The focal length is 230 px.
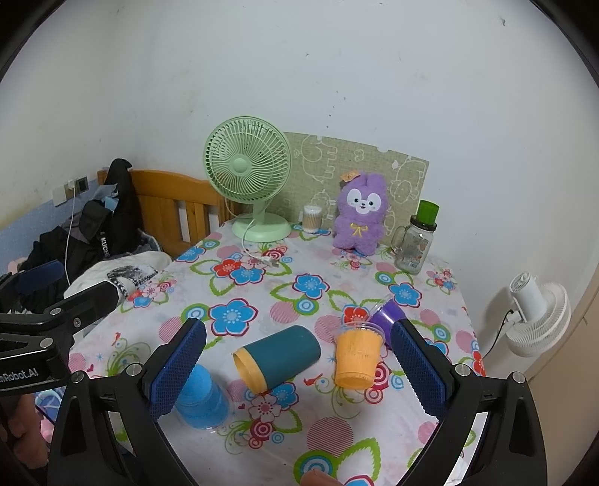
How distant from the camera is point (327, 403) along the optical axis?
263mm

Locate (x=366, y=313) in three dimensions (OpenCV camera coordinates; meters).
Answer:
(0.133, 0.110, 0.423)

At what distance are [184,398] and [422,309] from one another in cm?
46.5

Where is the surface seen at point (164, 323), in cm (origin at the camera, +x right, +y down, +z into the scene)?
(-23.2, 11.8, 34.3)

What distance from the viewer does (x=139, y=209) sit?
0.880 m

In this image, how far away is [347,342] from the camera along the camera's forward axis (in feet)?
0.958

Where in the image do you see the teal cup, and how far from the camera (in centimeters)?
(277,357), 26.7 centimeters

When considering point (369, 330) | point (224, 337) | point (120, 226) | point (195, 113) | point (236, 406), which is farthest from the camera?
point (120, 226)

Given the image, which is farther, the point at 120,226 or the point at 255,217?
the point at 120,226

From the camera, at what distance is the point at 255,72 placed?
0.531 m

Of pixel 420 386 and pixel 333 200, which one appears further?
pixel 333 200

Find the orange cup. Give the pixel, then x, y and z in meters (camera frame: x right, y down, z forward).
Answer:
[356, 359], at (0.075, 0.133, 0.271)

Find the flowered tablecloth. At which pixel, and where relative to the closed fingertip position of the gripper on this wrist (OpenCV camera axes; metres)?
[261, 307], offset (-0.067, 0.057, 0.282)

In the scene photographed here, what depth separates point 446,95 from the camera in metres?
0.416

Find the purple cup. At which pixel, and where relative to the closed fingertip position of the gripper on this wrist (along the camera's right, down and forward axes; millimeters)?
(386, 317), offset (138, 61, 206)

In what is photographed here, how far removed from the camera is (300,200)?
705 millimetres

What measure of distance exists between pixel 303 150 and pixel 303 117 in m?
0.104

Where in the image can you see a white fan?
[538, 317]

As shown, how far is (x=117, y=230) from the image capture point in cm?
74.4

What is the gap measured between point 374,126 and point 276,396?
0.650m

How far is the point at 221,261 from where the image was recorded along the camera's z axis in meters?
0.522

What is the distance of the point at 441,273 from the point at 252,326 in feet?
1.748
